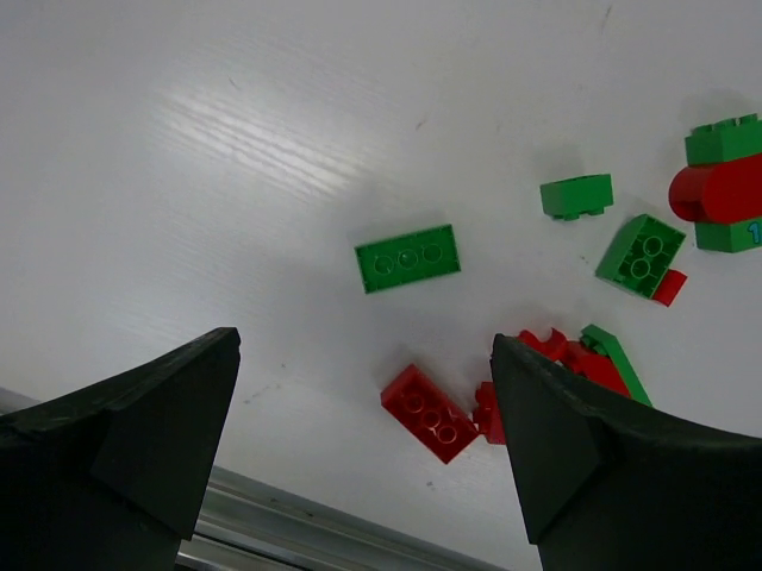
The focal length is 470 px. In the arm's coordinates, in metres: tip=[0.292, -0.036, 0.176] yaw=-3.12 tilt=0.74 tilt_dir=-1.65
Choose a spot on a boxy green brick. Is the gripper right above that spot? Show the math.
Boxy green brick: pixel (739, 237)
Spot straight below the gripper: (352, 279)
Offset right in the picture ~ 0.241 m
Offset up in the picture ~ 0.030 m
Picture right, in the arm's axes = (cos(yaw), sin(yaw)) = (cos(-3.12), sin(-3.12)) = (-1.000, -0.022)
Picture up, in the arm's axes = (-sin(yaw), cos(yaw)) = (0.022, -1.000)
Move = offset right * picture right + offset up * picture up = 0.241 * (-1.000, -0.022) + 0.030 * (0.022, -1.000) = (-0.240, -0.035) m
New position = tip + move = (0.292, -0.036) + (-0.240, -0.035) = (0.052, -0.071) m
Distance to move = sqrt((-0.240)**2 + (-0.035)**2) = 0.243 m
Lined up (within 0.02 m)? 0.243 >= 0.02, so no
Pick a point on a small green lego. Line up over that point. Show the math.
Small green lego: pixel (569, 199)
Spot straight below the gripper: (352, 279)
Offset right in the picture ~ 0.129 m
Offset up in the picture ~ 0.052 m
Picture right, in the arm's axes = (cos(yaw), sin(yaw)) = (cos(-3.12), sin(-3.12)) = (-1.000, -0.022)
Picture up, in the arm's axes = (-sin(yaw), cos(yaw)) = (0.022, -1.000)
Move = offset right * picture right + offset up * picture up = 0.129 * (-1.000, -0.022) + 0.052 * (0.022, -1.000) = (-0.128, -0.055) m
New position = tip + move = (0.292, -0.036) + (-0.128, -0.055) = (0.164, -0.091) m
Distance to move = sqrt((-0.128)**2 + (-0.055)**2) = 0.139 m
Lined up already (within 0.02 m)? 0.139 >= 0.02, so no
